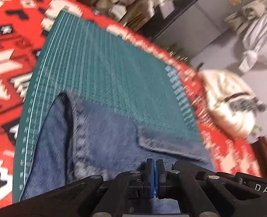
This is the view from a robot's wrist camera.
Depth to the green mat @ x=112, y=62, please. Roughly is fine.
27 centimeters.
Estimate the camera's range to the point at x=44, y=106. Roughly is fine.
16 centimeters.
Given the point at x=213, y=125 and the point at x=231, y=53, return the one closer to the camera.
The point at x=213, y=125.
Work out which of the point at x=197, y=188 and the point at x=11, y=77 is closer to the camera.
The point at x=197, y=188.
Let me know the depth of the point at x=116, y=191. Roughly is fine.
8 centimeters.
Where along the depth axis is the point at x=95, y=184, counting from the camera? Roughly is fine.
8 centimeters.
